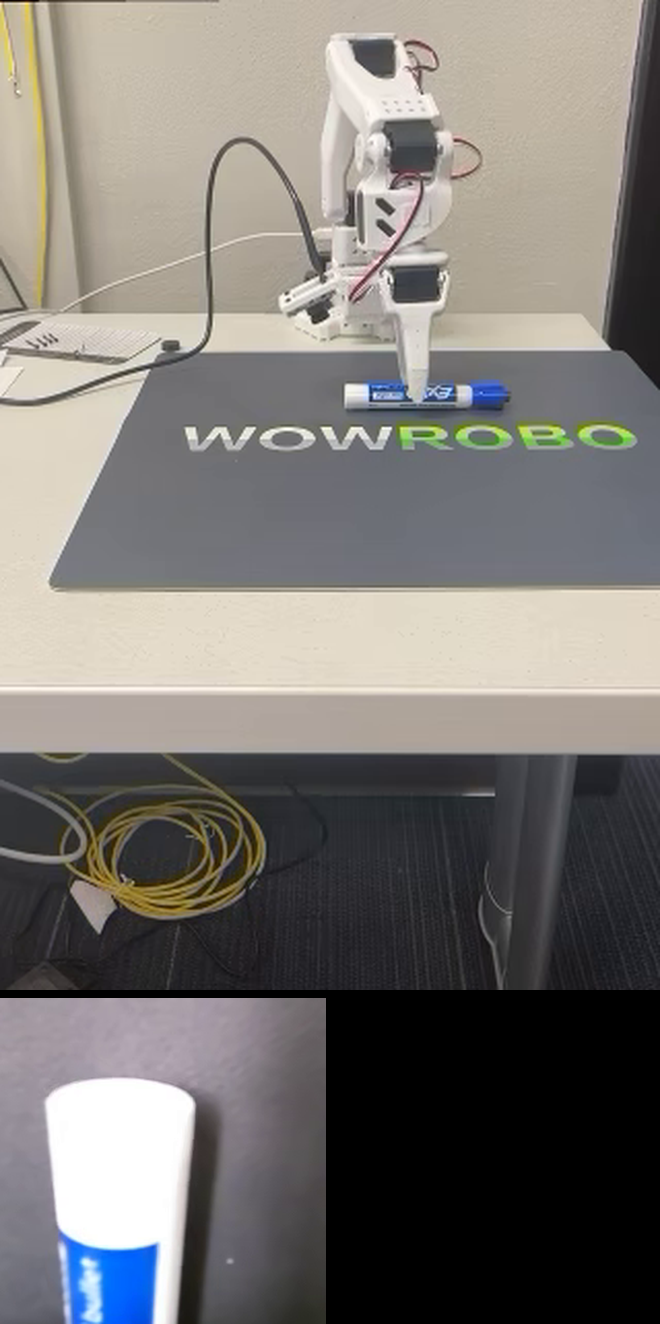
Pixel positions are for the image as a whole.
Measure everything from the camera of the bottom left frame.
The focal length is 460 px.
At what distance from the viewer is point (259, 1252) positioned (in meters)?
0.08

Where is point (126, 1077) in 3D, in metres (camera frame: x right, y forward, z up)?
(-0.005, 0.066, 0.012)

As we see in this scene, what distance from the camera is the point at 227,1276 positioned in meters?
0.08

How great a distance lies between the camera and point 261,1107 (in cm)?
6.5

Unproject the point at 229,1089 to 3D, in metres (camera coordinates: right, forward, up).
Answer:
(0.009, 0.065, 0.010)

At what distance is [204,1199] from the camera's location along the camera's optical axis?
7.3 centimetres

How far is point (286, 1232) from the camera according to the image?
0.07 m

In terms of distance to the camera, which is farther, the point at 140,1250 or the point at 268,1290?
the point at 268,1290

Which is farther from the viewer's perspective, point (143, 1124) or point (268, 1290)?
point (268, 1290)

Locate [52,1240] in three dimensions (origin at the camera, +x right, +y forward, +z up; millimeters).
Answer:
(-19, 79, -13)

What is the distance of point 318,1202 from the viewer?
0.231 ft

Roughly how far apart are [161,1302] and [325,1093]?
37 mm

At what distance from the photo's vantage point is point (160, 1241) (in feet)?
0.20

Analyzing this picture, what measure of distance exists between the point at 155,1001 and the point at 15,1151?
32mm

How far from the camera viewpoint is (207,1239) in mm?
76

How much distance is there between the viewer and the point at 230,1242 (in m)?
0.08

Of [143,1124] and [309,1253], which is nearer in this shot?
[143,1124]

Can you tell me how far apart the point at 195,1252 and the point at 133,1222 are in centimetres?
2.4

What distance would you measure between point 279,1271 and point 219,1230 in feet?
0.04

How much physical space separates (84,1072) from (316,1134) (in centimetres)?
3.5
